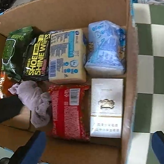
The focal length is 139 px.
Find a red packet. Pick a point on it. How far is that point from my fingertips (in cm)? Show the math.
Where the fingertips would meet: at (99, 131), depth ≈ 12.9 cm
Red packet: at (68, 112), depth ≈ 22.5 cm
Ahead = object depth - fingertip depth = 22.5 - 12.9 = 9.6 cm
Right of the fingertips ≈ -5.1 cm
Down from the fingertips ≈ -0.6 cm
Straight-line distance = sqrt(ahead^2 + right^2 + down^2) = sqrt(9.6^2 + (-5.1)^2 + (-0.6)^2) = 10.9 cm
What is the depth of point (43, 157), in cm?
15.8
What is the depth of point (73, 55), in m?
0.22
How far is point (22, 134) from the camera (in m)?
0.24
